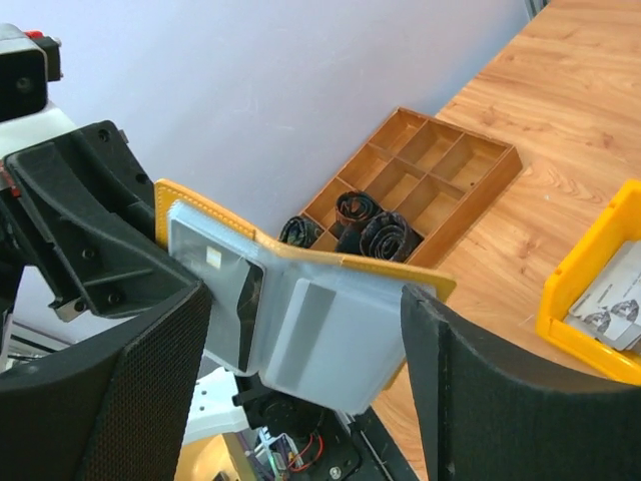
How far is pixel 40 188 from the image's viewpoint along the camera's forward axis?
8.29 inches

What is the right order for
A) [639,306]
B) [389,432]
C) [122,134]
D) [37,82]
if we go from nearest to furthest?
[37,82] < [122,134] < [639,306] < [389,432]

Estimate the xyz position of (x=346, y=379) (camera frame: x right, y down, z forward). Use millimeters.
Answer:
(13, 73, 226)

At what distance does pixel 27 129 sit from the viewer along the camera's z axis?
22.7cm

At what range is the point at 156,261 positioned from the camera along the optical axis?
0.712ft

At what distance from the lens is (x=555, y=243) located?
1.722 ft

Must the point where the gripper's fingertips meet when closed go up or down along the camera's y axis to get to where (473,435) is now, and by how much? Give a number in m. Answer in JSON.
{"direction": "down", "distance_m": 0.017}

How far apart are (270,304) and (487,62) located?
79.1 centimetres

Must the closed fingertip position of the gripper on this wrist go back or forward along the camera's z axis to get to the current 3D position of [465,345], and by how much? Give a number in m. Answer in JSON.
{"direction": "back", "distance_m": 0.060}

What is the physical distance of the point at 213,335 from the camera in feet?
0.77

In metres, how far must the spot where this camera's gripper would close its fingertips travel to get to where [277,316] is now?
0.07

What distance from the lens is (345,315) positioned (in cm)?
20.5

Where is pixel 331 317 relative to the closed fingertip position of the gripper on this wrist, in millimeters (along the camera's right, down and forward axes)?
(10, 18, 57)

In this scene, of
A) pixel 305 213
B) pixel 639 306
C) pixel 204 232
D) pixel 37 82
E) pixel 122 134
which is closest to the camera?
pixel 204 232

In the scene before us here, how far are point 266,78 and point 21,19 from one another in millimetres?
310

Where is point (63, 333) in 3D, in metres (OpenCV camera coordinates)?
(-0.425, 0.153, 0.711)

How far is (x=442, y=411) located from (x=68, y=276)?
8.75 inches

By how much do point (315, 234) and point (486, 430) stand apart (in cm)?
64.1

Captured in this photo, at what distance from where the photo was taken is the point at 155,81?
0.59 metres

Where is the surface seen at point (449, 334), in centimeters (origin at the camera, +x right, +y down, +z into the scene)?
(2.9, 2.1, 9.7)

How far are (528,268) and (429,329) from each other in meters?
0.48

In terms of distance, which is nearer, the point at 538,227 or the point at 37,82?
the point at 37,82

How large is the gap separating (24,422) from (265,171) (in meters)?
0.69

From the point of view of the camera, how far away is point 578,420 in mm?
48

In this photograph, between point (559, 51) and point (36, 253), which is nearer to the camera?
point (36, 253)

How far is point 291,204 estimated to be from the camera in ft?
2.57

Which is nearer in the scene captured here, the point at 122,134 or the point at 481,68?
the point at 122,134
